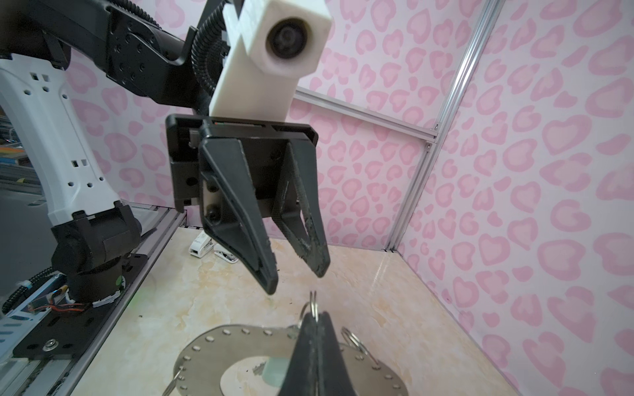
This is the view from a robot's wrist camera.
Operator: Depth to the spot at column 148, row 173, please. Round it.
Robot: It's about 24 inches away.
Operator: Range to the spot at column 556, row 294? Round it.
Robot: Depth: 17 inches.
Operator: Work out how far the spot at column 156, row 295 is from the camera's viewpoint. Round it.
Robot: It's roughly 16 inches from the lens.
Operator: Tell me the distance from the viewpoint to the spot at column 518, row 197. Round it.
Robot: The depth is 20 inches.
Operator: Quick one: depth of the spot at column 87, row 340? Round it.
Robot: 12 inches, roughly.
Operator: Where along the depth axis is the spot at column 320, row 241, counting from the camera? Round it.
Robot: I'd say 5 inches.
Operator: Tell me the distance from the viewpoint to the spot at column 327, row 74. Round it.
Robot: Depth: 25 inches.
